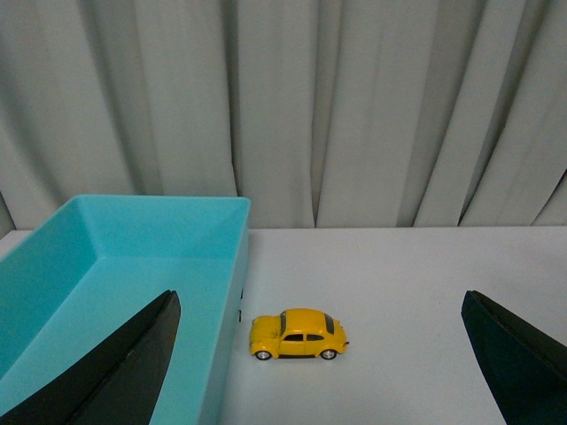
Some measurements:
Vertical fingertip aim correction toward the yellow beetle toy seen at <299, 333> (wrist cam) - down
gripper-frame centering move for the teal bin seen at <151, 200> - 17.9 centimetres to the left, 14.0 centimetres down
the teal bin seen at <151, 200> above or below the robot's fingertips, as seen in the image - above
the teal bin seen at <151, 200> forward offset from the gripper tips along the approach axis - 33.0 centimetres
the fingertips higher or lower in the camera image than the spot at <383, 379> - higher
